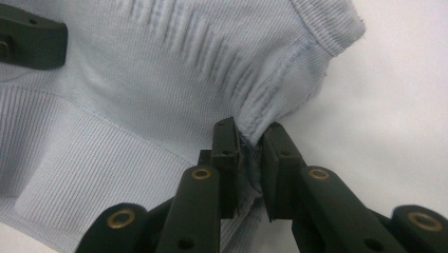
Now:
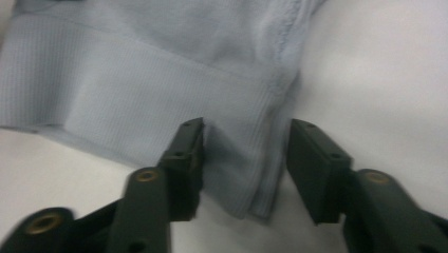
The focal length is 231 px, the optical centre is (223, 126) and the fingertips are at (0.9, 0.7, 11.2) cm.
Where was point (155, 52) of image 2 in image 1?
[110, 106]
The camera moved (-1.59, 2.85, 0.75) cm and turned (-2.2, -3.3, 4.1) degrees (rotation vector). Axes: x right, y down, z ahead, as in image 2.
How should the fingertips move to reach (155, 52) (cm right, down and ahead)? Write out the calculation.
Match in image 1: (110, 106)
Lens distortion: small
Corrected for the turn = (110, 106) rotated by (2.2, 3.3, -4.1) degrees = (124, 105)
Parallax in y = 105 - 52 = 53 px
Pixels from centre = 105 - 126 = -21 px
Depth = (focal length · move down - pixels from centre · move ahead) / parallax = (231 · 2.85 - (-21) · 0.75) / 53 = (658.35 - (-15.75)) / 53 = 674.1 / 53 = 12.7 cm
Right of the camera = (x - centre x) · depth / focal length = (155 - 223) · 12.7 / 231 = -3.7 cm
Down from the camera = (y - centre y) · depth / focal length = (52 - 126) · 12.7 / 231 = -4.1 cm
From the fingertips = (right, down, depth) - fingertips = (-3.7, -4.1, 12.7) - (0.9, 0.7, 11.2) = (-4.6, -4.8, 1.5) cm
Between the fingers? no
